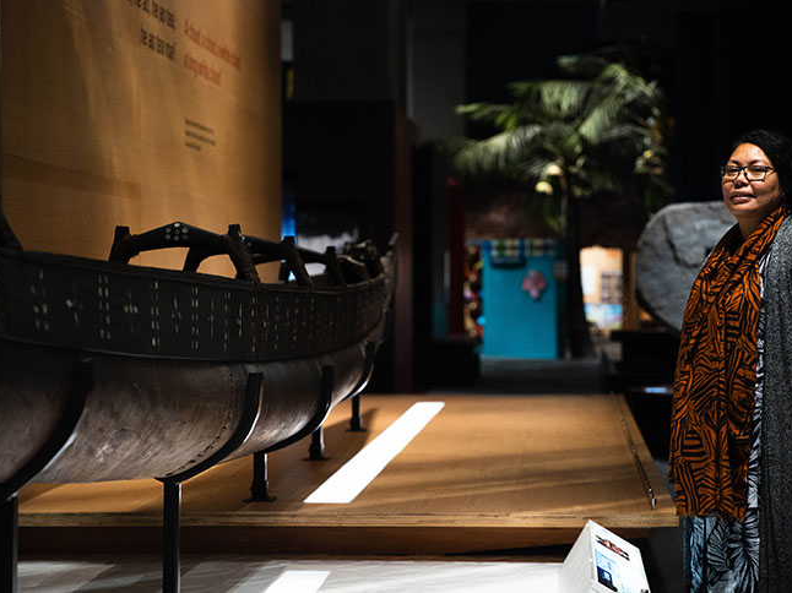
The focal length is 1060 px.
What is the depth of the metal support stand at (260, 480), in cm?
363.9
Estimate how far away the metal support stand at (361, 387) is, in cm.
462.5
